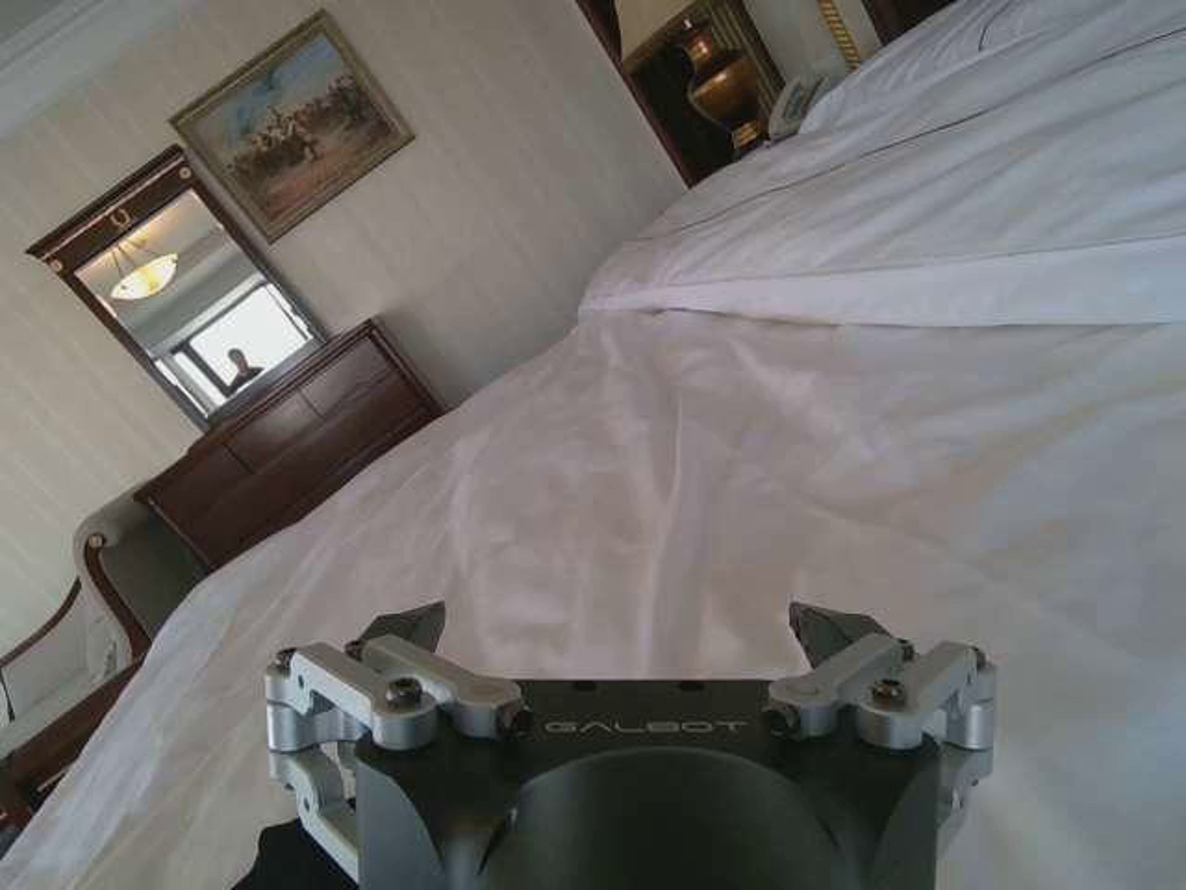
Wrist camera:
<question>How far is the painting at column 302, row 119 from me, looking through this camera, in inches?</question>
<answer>122.0 in</answer>
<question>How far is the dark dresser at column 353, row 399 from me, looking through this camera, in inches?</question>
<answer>115.5 in</answer>
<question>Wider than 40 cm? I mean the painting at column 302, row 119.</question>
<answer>yes</answer>
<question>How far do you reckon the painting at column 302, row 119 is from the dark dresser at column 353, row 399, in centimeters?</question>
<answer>126.1 cm</answer>
